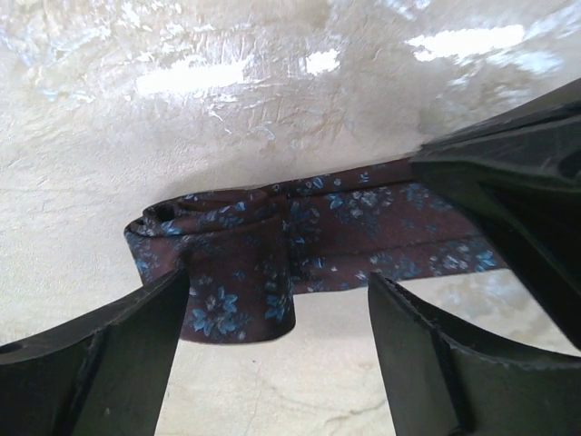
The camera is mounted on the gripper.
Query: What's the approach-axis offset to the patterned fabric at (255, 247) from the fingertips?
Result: It's 0.4 inches.
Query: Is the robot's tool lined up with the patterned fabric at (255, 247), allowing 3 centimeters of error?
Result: yes
